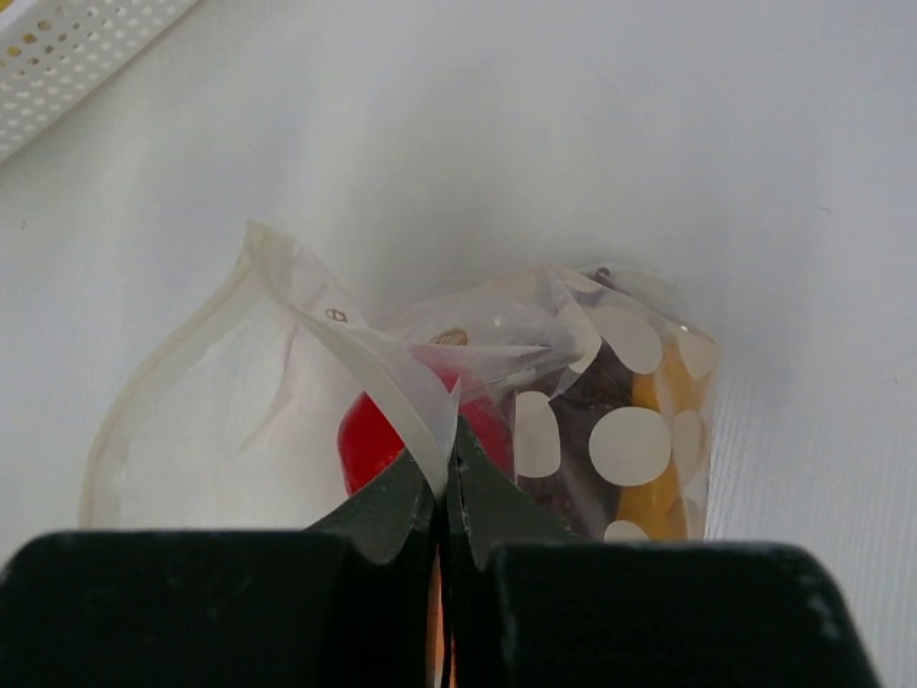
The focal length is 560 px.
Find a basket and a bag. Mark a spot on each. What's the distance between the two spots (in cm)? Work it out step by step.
Basket: at (62, 46), depth ≈ 32.2 cm
Bag: at (581, 386), depth ≈ 24.8 cm
Offset across the image ≈ 34.2 cm
Depth offset = 32.2 - 24.8 = 7.4 cm
Straight-line distance = √(offset across the image² + depth offset²) = √(34.2² + 7.4²) = 35.0 cm
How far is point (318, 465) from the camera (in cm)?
33.6
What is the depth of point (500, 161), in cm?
32.2
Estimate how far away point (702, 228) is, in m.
0.30
